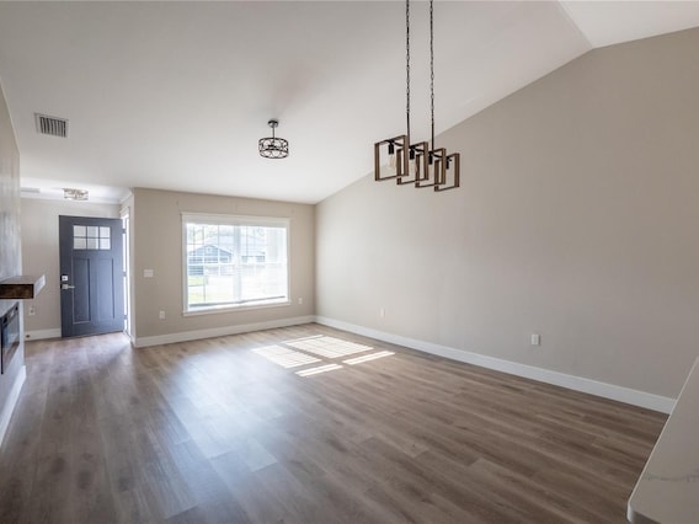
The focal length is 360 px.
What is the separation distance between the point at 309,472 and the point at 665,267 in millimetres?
3480

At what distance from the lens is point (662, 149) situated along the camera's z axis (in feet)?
10.2

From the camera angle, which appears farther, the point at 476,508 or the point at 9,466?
the point at 9,466

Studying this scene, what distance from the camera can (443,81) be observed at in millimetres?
3741

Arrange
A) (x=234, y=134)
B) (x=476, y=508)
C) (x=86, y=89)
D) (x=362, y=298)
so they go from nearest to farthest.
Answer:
(x=476, y=508) < (x=86, y=89) < (x=234, y=134) < (x=362, y=298)

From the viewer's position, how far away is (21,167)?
189 inches

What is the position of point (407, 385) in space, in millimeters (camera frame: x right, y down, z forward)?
(641, 1343, 3845)

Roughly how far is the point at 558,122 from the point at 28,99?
5.10 metres

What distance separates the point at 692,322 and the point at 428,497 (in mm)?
2816

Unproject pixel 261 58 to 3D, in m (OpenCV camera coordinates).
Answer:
(-0.75, -1.74, 3.09)

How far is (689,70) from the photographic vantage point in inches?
117

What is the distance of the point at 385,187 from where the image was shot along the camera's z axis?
18.8 feet

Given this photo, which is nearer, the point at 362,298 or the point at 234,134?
the point at 234,134

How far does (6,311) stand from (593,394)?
554 centimetres

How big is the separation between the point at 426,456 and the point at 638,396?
231cm

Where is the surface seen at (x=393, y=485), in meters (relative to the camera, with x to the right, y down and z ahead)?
(0.27, 1.39, 2.20)

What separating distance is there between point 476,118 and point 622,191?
1881 mm

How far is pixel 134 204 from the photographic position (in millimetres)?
5608

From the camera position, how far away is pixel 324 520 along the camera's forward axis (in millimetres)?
1922

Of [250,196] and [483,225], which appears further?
[250,196]

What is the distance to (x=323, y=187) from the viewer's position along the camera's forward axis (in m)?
6.49

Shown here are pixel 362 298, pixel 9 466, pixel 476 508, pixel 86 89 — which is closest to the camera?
pixel 476 508

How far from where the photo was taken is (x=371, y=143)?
4.94 meters
